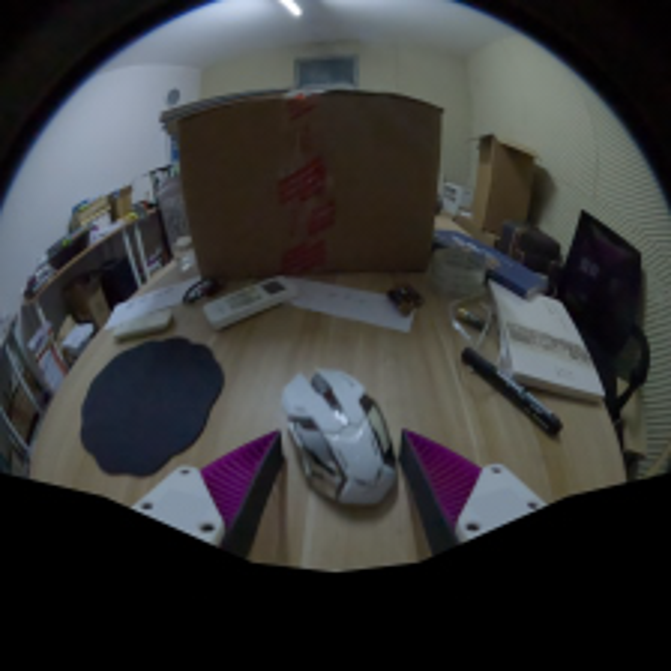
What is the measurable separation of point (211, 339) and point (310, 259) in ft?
0.677

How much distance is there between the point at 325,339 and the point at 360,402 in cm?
13.0

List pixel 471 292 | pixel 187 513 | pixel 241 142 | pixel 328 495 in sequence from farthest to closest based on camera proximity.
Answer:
pixel 471 292, pixel 241 142, pixel 328 495, pixel 187 513

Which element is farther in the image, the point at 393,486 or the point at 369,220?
the point at 369,220

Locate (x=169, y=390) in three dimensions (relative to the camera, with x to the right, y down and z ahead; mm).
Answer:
(-179, 60, 235)

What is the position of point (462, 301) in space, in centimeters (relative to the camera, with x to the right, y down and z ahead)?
(19.6, -5.2, 37.1)

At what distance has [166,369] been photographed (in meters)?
0.260

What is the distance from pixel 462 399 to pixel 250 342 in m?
0.242

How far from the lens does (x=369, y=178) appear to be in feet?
1.097

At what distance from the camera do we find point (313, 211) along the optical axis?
0.363m

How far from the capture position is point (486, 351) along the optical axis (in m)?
0.281

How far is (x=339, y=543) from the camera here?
13.4 cm

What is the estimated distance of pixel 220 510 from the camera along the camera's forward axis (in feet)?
0.243

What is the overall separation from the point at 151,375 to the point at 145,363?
0.030 m

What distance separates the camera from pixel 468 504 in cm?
7.3

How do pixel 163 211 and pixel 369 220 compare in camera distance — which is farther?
pixel 163 211

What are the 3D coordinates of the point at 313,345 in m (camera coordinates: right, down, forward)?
(-0.026, 0.013, 0.296)

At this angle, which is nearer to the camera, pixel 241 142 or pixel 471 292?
pixel 241 142

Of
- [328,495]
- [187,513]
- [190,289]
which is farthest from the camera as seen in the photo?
[190,289]

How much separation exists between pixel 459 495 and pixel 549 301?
46.0 cm

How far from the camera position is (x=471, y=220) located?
1880mm

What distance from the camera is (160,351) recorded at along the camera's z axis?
0.284m

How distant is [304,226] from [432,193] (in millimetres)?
213
